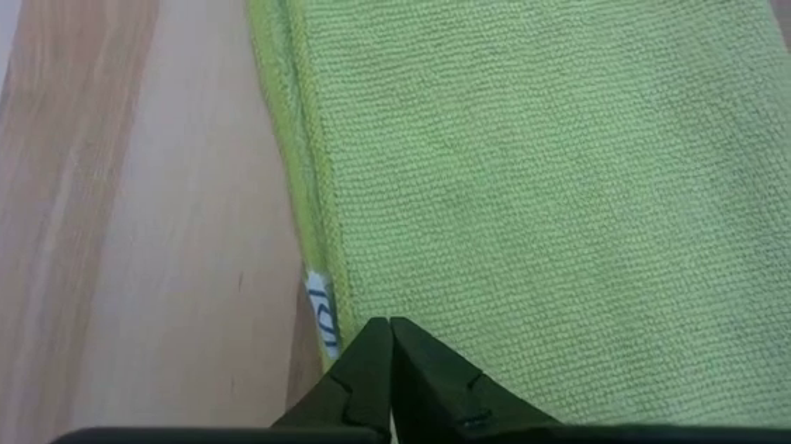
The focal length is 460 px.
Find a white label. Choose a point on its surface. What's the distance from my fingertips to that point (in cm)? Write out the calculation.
Where the fingertips would meet: pixel (387, 332), depth ~ 10.9 cm
White label: pixel (318, 283), depth ~ 12.3 cm
Ahead = object depth - fingertip depth = 12.3 - 10.9 = 1.4 cm
Right of the fingertips ~ -1.7 cm
Down from the fingertips ~ -1.1 cm
Distance = sqrt(ahead**2 + right**2 + down**2) = sqrt(1.4**2 + (-1.7)**2 + (-1.1)**2) = 2.5 cm
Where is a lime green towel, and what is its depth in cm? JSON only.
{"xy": [535, 145], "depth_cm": 13.1}
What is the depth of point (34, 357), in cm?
11.7
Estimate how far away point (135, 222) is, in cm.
12.4
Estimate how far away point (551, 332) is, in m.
0.123
